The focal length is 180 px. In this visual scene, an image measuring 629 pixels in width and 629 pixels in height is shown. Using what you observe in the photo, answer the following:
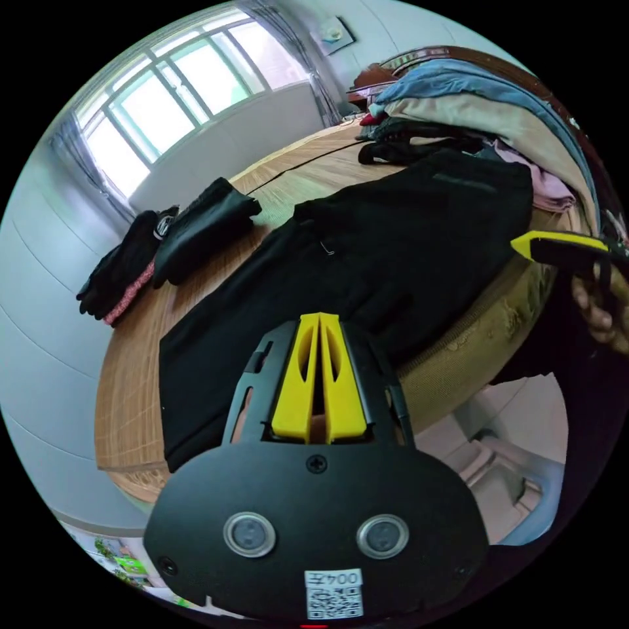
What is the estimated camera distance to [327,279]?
279mm

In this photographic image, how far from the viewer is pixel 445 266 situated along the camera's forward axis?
220mm

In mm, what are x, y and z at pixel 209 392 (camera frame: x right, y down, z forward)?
(-169, 114, 253)

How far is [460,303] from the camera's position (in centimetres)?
19.3

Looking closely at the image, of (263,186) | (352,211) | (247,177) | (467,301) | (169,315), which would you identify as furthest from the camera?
(247,177)

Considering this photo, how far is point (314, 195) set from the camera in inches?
20.33

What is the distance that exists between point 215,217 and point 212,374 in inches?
19.28

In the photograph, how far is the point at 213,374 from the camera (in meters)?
0.272

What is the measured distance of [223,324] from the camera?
12.73 inches

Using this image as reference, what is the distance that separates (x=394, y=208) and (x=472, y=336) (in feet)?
0.895

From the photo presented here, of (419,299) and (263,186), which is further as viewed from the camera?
(263,186)

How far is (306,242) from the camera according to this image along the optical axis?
0.328 meters

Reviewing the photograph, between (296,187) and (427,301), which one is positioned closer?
(427,301)

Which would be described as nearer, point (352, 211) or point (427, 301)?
point (427, 301)

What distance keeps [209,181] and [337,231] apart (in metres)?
3.259

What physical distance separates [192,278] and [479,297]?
76.2 cm

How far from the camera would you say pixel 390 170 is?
459 mm

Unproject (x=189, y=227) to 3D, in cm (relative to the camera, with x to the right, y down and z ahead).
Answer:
(-51.3, -37.4, 58.9)

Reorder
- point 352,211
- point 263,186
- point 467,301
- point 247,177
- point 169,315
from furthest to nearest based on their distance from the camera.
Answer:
point 247,177
point 263,186
point 169,315
point 352,211
point 467,301

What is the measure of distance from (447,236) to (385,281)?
0.481 ft

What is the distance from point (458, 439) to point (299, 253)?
3.249ft

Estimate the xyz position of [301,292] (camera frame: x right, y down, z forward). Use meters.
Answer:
(-0.022, -0.043, 0.286)

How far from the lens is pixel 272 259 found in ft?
1.109
